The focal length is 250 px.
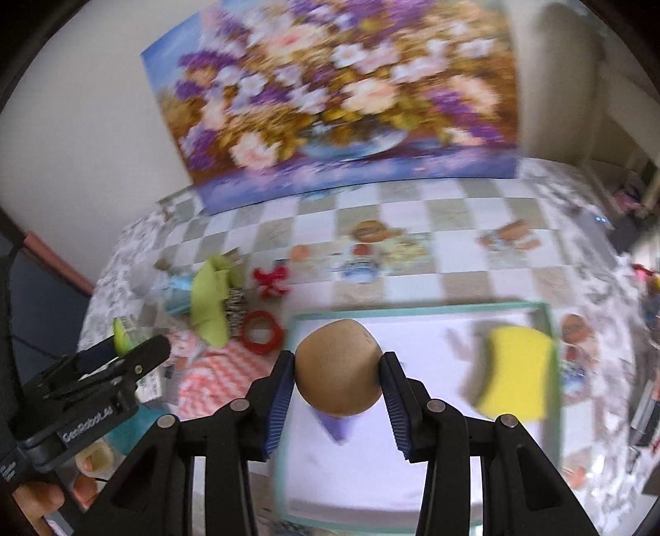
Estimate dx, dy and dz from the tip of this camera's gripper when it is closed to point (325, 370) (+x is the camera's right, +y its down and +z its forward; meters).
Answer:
(-0.005, -0.003, -0.026)

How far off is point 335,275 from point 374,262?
0.171 feet

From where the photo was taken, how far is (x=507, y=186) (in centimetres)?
31.4

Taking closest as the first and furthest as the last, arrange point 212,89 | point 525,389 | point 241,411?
point 241,411 → point 525,389 → point 212,89

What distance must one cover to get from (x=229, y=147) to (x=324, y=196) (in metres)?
0.186

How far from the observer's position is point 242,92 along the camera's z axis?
0.278m

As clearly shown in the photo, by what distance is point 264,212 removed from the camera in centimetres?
41.1

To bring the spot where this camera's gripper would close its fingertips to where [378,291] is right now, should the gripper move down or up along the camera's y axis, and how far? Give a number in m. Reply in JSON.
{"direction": "up", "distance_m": 0.036}

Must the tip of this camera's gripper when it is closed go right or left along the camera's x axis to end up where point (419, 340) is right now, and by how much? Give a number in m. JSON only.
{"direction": "right", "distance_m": 0.089}

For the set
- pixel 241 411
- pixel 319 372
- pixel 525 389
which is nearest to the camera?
pixel 241 411

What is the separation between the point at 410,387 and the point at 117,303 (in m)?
0.649

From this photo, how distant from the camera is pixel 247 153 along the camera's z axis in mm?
357

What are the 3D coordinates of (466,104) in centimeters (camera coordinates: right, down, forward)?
(19.1, -26.8, 25.5)

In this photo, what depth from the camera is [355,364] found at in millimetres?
105

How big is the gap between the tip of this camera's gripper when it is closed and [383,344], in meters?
0.145

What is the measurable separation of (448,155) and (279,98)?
268 mm

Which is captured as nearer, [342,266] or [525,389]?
[525,389]

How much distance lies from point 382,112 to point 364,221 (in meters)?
0.167

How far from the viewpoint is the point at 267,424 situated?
68mm

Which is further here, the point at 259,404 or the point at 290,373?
the point at 290,373

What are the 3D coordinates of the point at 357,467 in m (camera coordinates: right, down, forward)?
(0.024, 0.179, 0.211)

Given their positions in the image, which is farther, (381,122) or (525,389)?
(381,122)

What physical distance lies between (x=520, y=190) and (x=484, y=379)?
0.306 meters

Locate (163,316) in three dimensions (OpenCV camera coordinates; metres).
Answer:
(-0.300, 0.045, 0.372)

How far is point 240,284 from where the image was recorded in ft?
1.120

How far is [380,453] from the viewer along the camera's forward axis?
213 millimetres

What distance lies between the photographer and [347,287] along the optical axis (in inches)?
12.14
